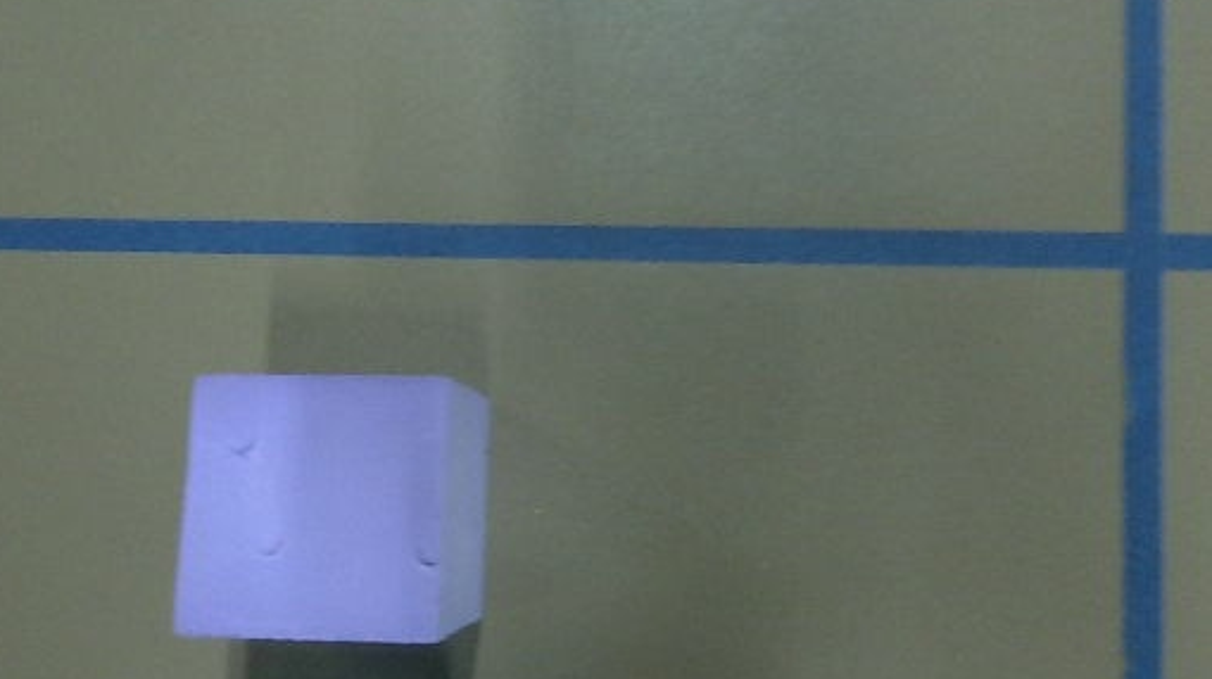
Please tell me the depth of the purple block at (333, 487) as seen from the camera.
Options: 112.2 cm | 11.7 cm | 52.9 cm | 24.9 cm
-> 24.9 cm
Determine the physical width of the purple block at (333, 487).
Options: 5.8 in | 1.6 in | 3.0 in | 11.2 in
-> 3.0 in
